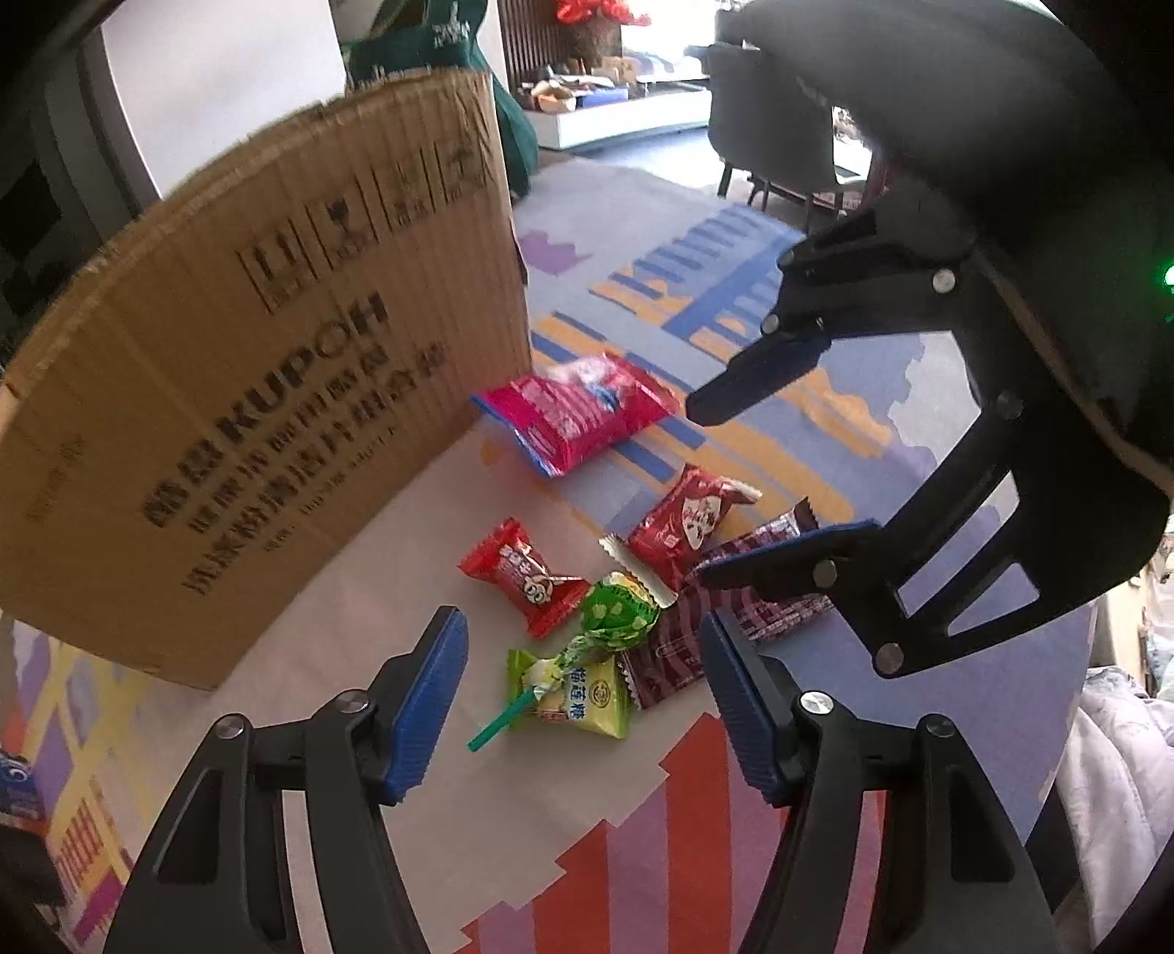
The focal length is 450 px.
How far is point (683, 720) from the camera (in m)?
0.142
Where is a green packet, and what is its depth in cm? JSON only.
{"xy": [593, 700], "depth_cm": 13.7}
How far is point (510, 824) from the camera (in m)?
0.126
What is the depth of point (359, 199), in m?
0.092
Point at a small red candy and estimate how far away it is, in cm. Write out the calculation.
Pixel: (507, 561)
Edges: (484, 538), (567, 616)
Span in pixels = √((567 - 484)² + (616 - 538)²) = 114 px
True span ≈ 4.2 cm
Distance from the camera = focal length × true span / span in pixels = 450 × 4.2 / 114 = 16.6 cm
